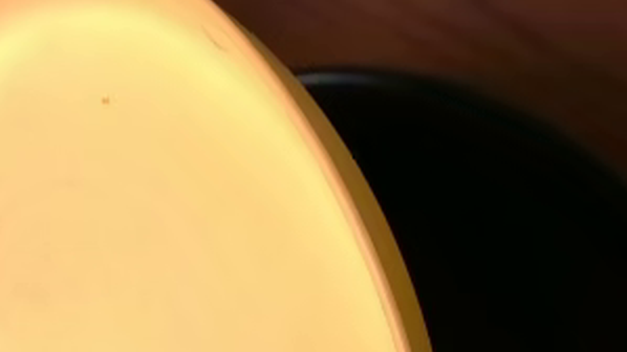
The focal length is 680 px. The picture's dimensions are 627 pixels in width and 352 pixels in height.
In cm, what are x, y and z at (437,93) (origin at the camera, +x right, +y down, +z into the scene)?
(5.3, -3.5, 28.7)

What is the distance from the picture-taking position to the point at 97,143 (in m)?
0.139

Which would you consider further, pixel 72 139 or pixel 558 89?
pixel 558 89

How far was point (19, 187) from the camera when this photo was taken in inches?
6.08

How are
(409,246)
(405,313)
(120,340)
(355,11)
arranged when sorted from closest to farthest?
1. (405,313)
2. (120,340)
3. (409,246)
4. (355,11)

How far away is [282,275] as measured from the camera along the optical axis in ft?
0.381

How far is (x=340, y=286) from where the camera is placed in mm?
108

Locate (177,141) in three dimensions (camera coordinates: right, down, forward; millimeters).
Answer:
(-24, -6, 126)

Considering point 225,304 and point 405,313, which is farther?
point 225,304

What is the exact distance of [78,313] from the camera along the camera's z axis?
149 mm

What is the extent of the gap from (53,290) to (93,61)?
2.00 inches

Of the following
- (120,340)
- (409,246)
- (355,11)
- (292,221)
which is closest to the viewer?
(292,221)

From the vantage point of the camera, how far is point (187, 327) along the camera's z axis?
13.2cm

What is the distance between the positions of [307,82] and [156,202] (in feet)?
0.637

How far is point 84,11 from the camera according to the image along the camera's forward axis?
132mm

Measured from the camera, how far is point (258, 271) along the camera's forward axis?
0.119 m

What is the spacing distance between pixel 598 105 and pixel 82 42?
21.4cm

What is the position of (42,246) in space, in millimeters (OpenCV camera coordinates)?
(-56, 15, 153)

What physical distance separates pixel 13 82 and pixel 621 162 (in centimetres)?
21.4

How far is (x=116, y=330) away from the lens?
0.143 m

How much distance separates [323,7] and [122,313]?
0.250m

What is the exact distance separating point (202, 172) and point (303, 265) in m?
0.026
